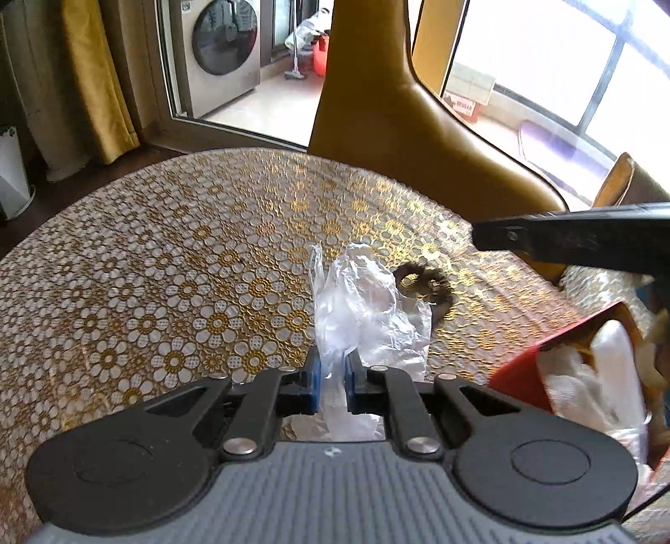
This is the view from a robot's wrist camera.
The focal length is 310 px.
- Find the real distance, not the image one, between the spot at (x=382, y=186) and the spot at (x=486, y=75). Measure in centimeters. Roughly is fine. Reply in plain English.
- The distance separating the spot at (x=382, y=186) and the spot at (x=486, y=75) is roughly 178 cm.
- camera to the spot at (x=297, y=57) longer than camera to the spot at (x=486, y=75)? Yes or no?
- Yes
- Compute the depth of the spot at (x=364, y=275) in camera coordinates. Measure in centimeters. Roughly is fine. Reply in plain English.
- The camera is separated from the spot at (x=364, y=275) by 17 cm.
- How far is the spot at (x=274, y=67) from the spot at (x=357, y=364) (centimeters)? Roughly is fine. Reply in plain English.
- Between the spot at (x=274, y=67) and the spot at (x=357, y=364), the distance is 220 cm.
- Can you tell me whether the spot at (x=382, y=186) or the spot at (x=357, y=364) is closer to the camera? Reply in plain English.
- Comparing how far the spot at (x=382, y=186) and the spot at (x=357, y=364) are from the camera, the nearer is the spot at (x=357, y=364).
